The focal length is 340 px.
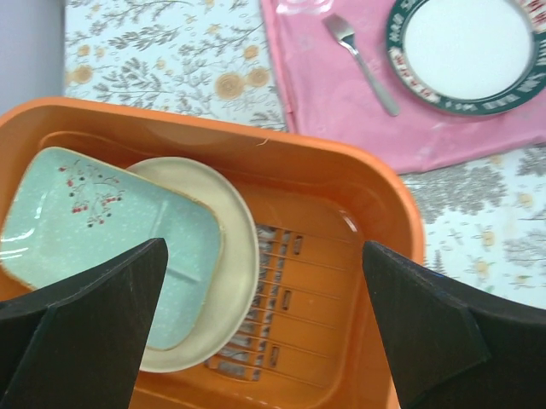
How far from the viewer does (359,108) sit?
0.416m

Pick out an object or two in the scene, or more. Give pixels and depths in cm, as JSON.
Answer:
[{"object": "cream plate", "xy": [231, 247], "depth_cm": 31.0}, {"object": "pale green divided tray", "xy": [103, 231], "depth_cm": 32.0}]

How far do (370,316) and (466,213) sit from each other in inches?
7.09

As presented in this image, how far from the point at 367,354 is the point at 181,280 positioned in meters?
0.179

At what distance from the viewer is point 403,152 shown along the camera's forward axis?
396 millimetres

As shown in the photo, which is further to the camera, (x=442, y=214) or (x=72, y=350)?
(x=442, y=214)

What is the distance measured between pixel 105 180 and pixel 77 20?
1.113 ft

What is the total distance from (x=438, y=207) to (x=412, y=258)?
0.639 ft

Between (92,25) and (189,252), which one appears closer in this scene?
(189,252)

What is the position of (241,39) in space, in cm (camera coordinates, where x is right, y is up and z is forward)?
(-3.3, 23.1, 45.6)

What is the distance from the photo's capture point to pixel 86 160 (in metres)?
0.314

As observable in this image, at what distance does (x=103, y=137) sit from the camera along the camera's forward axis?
1.151 ft

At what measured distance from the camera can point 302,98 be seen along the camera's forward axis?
0.417m

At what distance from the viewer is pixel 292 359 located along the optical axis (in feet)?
1.215

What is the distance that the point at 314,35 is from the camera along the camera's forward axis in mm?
434

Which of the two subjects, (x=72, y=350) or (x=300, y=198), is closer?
(x=72, y=350)

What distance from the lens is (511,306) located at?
7.7 centimetres

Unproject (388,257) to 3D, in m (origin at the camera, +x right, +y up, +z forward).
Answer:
(0.044, -0.018, 0.120)
